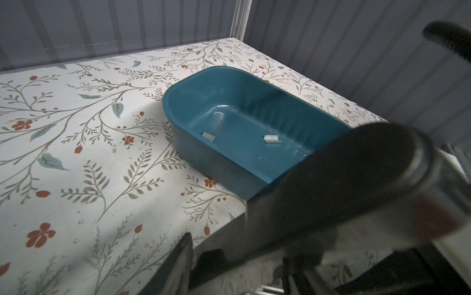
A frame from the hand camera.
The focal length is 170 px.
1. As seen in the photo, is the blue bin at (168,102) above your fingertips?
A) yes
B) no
A
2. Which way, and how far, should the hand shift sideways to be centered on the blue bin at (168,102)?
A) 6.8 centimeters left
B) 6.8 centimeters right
A
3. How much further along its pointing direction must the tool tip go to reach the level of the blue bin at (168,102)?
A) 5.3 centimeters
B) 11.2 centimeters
B
